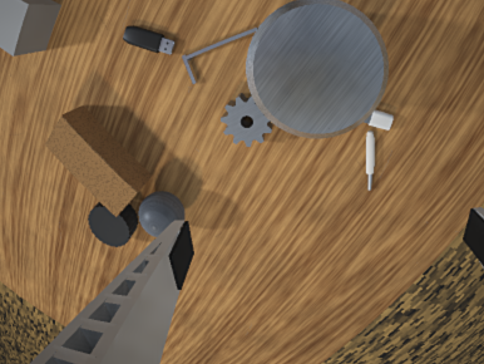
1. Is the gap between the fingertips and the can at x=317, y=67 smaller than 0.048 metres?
No.
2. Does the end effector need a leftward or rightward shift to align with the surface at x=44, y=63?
left
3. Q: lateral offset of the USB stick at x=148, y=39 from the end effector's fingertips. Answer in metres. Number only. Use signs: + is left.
0.131
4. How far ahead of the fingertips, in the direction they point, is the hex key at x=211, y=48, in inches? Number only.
6.8
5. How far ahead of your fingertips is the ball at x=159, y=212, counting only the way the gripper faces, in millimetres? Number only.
141
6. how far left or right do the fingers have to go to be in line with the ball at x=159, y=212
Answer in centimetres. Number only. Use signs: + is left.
12.5
